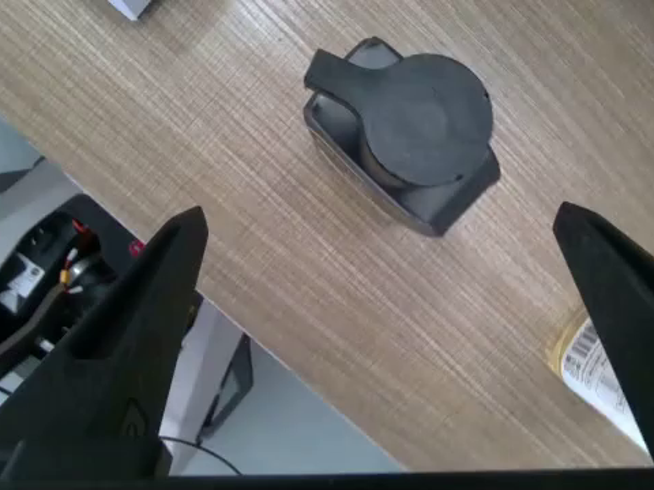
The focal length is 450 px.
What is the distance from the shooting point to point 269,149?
24.5cm

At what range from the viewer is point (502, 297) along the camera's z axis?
0.259 m

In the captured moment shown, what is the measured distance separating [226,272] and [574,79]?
22.5 cm

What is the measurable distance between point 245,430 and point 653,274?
1118 millimetres

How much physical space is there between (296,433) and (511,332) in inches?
36.84

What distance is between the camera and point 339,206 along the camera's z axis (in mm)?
249

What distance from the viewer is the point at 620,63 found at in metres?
0.244

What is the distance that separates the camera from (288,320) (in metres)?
0.256

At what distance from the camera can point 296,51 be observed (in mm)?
240

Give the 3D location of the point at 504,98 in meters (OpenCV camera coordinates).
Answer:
(0.100, -0.082, 0.244)

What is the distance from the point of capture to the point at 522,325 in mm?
261

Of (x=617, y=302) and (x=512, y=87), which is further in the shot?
(x=512, y=87)

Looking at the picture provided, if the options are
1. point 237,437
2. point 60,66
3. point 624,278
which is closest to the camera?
point 624,278

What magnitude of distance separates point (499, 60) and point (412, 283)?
13.4 centimetres

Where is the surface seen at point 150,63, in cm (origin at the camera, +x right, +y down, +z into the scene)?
(-9.4, -9.7, 23.8)

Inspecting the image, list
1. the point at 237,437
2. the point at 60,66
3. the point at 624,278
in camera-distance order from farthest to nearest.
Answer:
the point at 237,437
the point at 60,66
the point at 624,278

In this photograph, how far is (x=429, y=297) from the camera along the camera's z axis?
258 millimetres

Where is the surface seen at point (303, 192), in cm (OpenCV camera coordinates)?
(-1.3, -2.9, 24.8)

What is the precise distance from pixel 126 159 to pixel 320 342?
0.148 m

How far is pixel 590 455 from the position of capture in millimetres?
278

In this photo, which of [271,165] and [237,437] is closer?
[271,165]

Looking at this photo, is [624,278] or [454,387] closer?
[624,278]

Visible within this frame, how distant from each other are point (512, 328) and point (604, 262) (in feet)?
0.596
